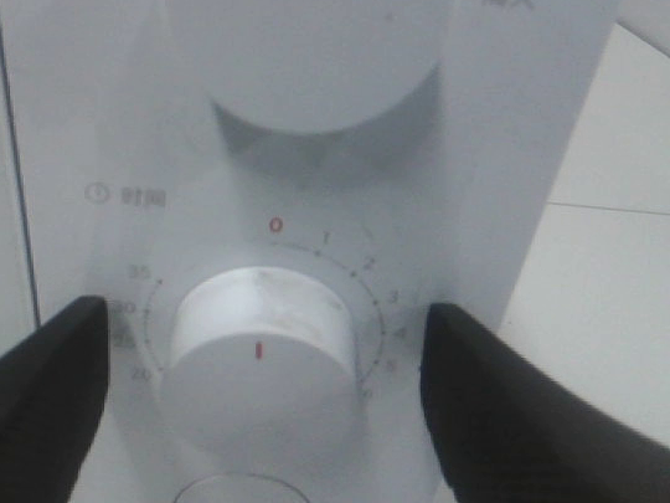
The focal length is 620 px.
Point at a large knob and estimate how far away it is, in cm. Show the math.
Pixel: (307, 13)
Endpoints: (168, 19), (449, 19)
Apparent size = 449 - 168 = 281 px
Physical size ≈ 3.5 cm
Distance from the camera = focal length · physical size / apparent size = 620 · 3.5 / 281 = 7.7 cm
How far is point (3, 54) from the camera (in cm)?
9.6
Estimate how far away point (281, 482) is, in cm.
14.8
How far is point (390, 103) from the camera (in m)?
0.08
